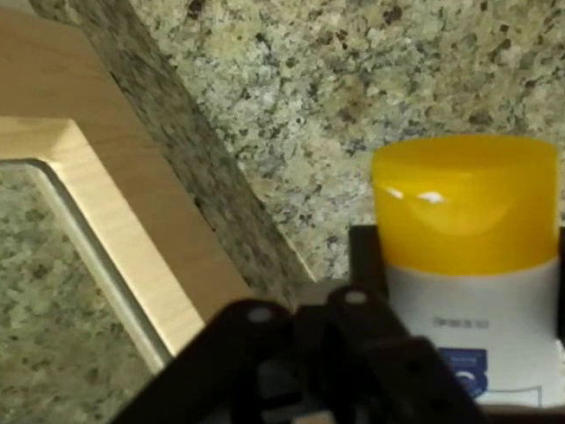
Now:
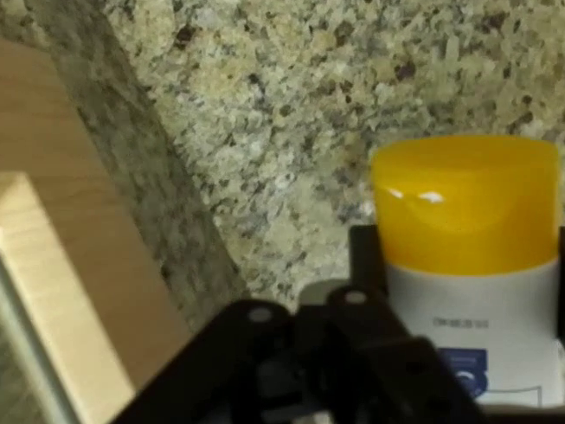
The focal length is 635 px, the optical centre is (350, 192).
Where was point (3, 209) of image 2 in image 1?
[59, 148]
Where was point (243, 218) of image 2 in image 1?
[263, 161]
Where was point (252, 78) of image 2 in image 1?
[258, 37]
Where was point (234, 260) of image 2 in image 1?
[259, 198]
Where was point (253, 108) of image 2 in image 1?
[262, 64]
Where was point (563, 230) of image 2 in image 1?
on the gripper
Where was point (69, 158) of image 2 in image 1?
[108, 110]
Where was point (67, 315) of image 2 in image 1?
[119, 227]
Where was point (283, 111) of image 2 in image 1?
[288, 63]
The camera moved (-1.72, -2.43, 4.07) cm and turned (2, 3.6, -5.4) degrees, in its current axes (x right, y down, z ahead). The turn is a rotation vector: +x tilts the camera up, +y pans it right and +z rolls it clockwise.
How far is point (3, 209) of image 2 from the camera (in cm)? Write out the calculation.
In image 1: (59, 148)
Lens distortion: small
With the camera's turn undone = (59, 148) rotated by (-2, -3.6, 5.4) degrees = (15, 139)
Shift in y = 139 − 209 = -70 px
Pixels from centre = 139 − 192 = -53 px
Depth = (focal length × move down − pixels from centre × move ahead) ÷ shift = (635 × (-2.43) − (-53) × 4.07) ÷ (-70) = (-1543.05 − (-215.71)) ÷ (-70) = -1327.34 ÷ (-70) = 19.0 cm
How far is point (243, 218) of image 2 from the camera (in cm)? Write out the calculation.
In image 1: (263, 161)
Lens distortion: small
With the camera's turn undone = (263, 161) rotated by (-2, -3.6, 5.4) degrees = (224, 173)
Shift in y = 173 − 218 = -45 px
Pixels from centre = 173 − 192 = -19 px
Depth = (focal length × move down − pixels from centre × move ahead) ÷ shift = (635 × (-2.43) − (-19) × 4.07) ÷ (-45) = (-1543.05 − (-77.33)) ÷ (-45) = -1465.72 ÷ (-45) = 32.6 cm
